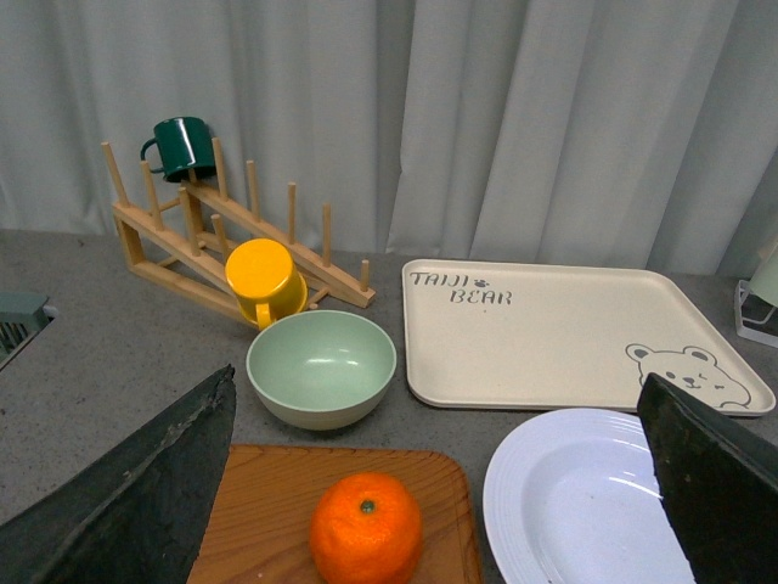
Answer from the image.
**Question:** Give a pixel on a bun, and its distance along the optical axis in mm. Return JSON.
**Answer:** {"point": null, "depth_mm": null}

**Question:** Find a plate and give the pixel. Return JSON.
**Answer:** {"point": [581, 511]}

